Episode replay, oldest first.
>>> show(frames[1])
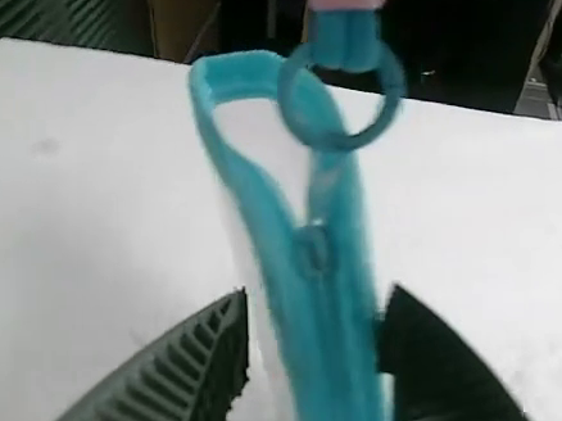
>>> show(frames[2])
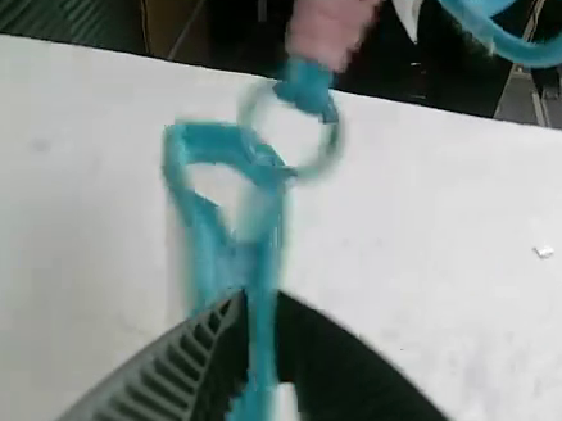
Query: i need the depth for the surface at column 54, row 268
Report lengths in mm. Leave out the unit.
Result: 401
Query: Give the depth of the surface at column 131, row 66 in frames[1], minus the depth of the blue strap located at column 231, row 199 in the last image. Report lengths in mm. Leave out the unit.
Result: 86
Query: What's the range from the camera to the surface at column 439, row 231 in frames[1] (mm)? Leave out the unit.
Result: 424
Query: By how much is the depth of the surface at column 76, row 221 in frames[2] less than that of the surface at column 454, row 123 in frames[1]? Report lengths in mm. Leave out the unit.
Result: 86
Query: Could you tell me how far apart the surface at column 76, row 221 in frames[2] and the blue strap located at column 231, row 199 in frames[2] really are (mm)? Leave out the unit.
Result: 117
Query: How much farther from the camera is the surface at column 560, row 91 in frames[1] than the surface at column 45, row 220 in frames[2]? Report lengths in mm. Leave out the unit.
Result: 1681
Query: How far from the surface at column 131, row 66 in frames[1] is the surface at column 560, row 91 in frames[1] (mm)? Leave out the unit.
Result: 1969
